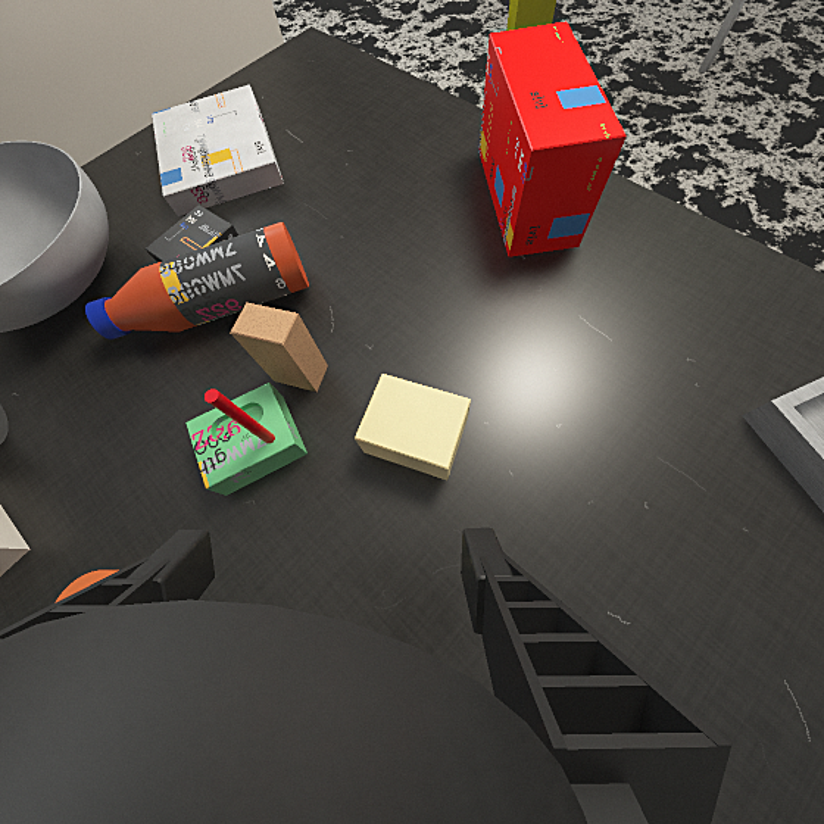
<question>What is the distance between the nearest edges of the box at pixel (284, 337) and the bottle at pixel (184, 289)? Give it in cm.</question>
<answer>5 cm</answer>
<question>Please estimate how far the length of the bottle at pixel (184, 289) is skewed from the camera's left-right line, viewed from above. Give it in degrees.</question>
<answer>21°</answer>
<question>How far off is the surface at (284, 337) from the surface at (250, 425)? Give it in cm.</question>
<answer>6 cm</answer>
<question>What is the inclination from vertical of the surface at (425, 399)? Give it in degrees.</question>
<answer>90°</answer>
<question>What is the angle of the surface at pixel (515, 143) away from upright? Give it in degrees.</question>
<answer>0°</answer>
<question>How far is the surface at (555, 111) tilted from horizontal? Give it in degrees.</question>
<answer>0°</answer>
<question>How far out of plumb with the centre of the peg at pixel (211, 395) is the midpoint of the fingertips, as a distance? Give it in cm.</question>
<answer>11 cm</answer>
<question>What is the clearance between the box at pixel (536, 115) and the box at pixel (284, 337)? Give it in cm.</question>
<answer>18 cm</answer>
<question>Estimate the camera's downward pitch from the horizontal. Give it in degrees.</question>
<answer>68°</answer>
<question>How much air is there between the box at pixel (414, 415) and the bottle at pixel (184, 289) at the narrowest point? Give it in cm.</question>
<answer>11 cm</answer>
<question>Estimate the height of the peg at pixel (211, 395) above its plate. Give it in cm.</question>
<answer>7 cm</answer>
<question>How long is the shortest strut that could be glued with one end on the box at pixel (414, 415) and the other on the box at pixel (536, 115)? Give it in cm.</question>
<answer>15 cm</answer>
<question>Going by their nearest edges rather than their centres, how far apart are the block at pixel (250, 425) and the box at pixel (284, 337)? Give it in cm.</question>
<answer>1 cm</answer>
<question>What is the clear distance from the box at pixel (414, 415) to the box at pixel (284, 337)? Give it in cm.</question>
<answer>5 cm</answer>
